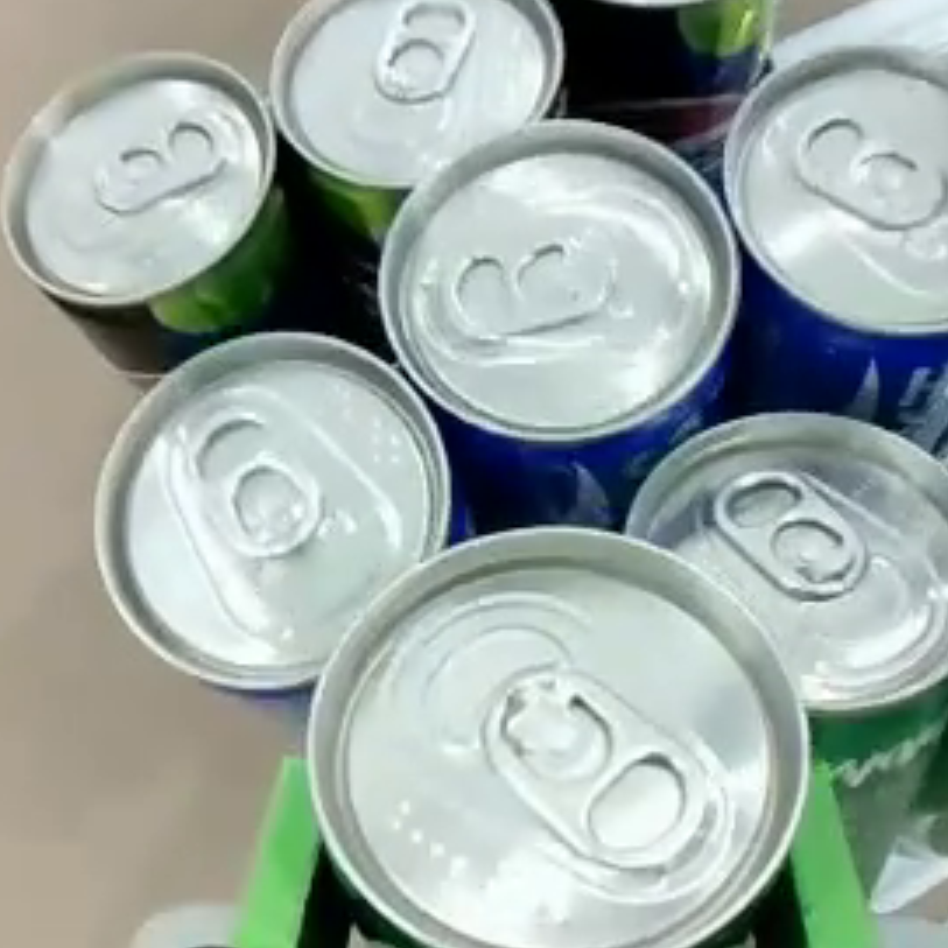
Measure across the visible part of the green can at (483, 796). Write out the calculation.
Real size ≈ 4.6 cm
Endpoints: (314, 701), (734, 939)
Size in pixels = √((734 - 314)² + (939 - 701)²) = 483 px
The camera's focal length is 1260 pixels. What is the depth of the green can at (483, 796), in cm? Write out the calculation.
Depth = focal length × real size / size in pixels = 1260 × 4.6 / 483 = 12.0 cm
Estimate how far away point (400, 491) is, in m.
0.17
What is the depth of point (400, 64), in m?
0.21
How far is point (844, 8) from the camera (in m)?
0.35
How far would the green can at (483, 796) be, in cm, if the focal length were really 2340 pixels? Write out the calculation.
Depth = focal length × real size / size in pixels = 2340 × 4.6 / 483 = 22.3 cm
